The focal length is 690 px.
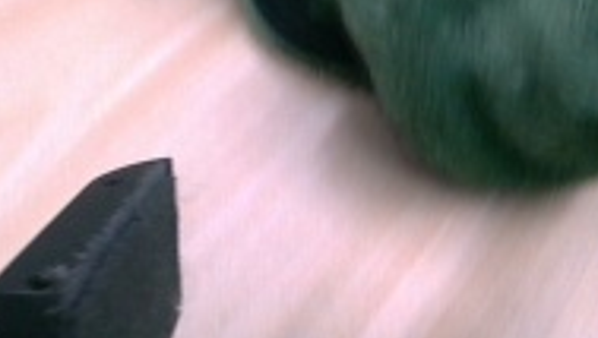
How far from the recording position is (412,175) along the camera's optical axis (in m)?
0.156

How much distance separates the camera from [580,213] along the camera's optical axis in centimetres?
15.2

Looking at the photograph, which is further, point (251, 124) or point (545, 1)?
point (251, 124)

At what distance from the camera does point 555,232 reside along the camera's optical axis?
14.9 cm

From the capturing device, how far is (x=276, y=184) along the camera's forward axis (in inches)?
6.02

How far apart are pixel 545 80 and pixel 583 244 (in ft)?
0.141

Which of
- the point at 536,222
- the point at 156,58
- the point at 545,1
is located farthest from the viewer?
the point at 156,58

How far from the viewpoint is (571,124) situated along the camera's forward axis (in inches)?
4.99

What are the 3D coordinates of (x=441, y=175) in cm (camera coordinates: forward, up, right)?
(15.6, -0.1, 3.3)

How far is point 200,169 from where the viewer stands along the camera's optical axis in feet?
0.506

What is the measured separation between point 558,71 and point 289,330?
2.80 inches

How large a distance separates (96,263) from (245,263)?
0.233 feet

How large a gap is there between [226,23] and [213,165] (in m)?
0.045

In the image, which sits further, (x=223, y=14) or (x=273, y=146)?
(x=223, y=14)

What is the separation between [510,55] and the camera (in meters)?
0.128

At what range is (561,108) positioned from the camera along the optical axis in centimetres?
12.6

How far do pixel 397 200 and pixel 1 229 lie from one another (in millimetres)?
83

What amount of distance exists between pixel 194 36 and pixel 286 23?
2.5 centimetres

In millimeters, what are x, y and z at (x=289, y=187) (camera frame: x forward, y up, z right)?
(153, -4, -2)

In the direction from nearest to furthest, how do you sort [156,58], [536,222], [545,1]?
[545,1] < [536,222] < [156,58]

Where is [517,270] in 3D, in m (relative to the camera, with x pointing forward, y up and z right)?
(0.143, -0.021, 0.046)

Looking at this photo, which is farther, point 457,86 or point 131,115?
point 131,115

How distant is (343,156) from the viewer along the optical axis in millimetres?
158
